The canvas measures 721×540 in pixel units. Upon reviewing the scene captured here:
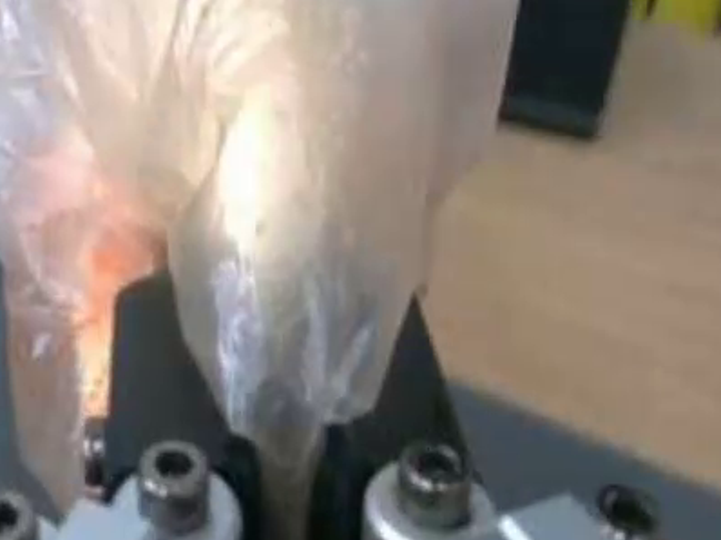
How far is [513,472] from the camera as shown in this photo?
0.787 ft

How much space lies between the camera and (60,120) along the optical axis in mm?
123

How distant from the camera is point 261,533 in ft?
0.343

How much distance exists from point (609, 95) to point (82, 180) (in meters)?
0.270

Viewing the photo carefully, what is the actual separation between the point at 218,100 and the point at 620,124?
0.287 m

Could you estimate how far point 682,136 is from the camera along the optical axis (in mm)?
371

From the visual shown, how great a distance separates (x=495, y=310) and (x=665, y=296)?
0.183ft

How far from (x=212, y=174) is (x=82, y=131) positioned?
0.94 inches

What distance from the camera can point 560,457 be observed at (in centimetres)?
24.7

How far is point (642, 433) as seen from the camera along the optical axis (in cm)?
25.9

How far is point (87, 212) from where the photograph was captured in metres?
0.126

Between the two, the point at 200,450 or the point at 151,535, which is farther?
the point at 200,450

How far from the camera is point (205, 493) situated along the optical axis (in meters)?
0.093

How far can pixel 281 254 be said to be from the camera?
0.108 m

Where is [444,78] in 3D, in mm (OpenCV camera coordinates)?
(10, -18, 120)

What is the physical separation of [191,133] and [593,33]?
0.265 metres

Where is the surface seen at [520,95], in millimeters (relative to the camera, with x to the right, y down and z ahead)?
(60, -50, 363)

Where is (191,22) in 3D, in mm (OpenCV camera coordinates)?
(-21, -23, 110)

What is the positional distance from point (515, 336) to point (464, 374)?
0.023m
